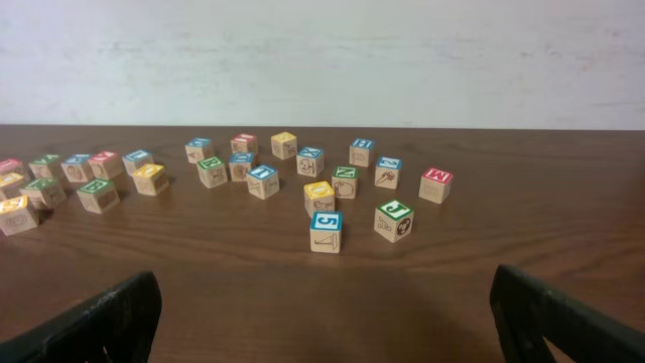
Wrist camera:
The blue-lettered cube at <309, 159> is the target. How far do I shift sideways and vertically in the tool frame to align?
Left 1.6 cm; down 9.2 cm
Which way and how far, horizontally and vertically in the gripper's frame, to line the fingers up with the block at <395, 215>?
Right 7.8 cm; down 10.4 cm
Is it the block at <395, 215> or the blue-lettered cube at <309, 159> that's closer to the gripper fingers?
The block
